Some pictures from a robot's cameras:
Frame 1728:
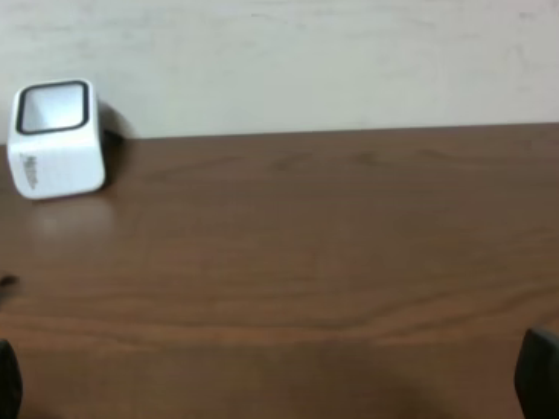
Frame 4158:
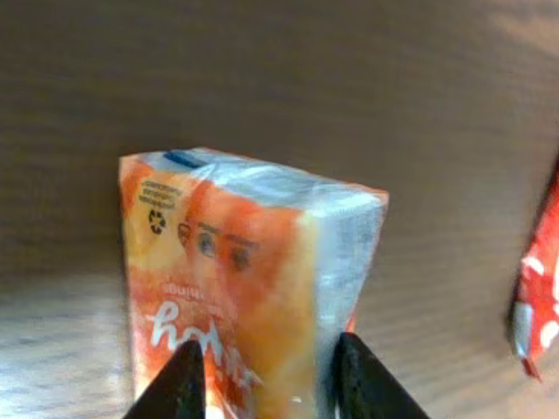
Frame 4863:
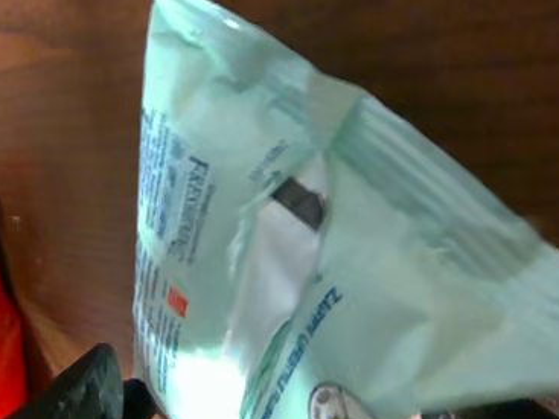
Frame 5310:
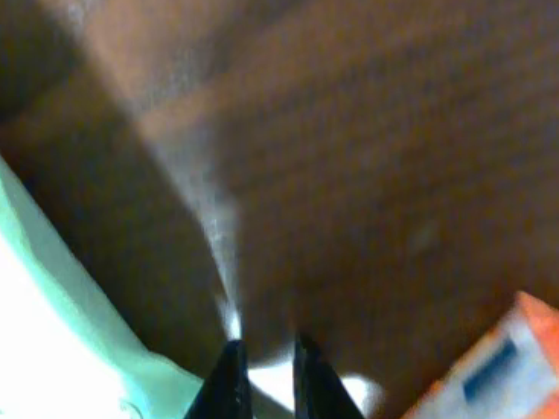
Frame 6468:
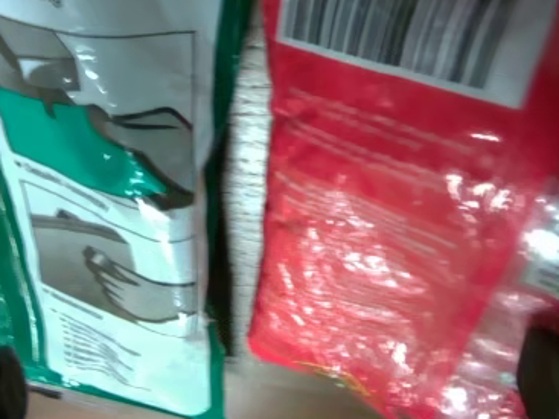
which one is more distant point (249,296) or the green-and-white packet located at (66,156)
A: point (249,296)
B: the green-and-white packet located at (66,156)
A
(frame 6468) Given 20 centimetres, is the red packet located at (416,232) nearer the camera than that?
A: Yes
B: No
A
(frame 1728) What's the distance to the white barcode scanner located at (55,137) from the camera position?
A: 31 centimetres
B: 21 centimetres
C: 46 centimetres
C
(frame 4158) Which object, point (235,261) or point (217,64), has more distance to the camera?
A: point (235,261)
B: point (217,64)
B
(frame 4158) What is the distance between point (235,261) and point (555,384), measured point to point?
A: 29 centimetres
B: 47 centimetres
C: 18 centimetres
A
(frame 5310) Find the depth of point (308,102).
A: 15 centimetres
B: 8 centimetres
B
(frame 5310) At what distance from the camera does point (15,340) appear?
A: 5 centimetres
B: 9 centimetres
B
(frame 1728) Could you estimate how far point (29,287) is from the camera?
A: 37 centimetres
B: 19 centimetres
A
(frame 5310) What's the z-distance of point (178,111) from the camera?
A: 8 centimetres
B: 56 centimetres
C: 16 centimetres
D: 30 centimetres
A
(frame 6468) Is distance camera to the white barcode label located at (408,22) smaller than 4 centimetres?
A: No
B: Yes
A
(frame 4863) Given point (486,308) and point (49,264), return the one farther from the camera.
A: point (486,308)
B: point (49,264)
B
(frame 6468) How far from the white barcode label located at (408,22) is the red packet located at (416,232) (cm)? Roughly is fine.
4 centimetres
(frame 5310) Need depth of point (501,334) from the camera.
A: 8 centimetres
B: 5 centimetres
A
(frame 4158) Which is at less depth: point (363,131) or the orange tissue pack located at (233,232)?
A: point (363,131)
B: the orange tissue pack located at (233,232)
B
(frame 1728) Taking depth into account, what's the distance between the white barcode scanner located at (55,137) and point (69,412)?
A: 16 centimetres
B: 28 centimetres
B
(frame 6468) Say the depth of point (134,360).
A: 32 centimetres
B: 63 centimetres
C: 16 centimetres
C
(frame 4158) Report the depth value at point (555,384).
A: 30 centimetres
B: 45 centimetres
A
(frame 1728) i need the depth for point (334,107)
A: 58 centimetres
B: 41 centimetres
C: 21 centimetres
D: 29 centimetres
A
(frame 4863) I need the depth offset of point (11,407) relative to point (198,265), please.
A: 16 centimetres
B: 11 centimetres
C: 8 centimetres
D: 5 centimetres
B
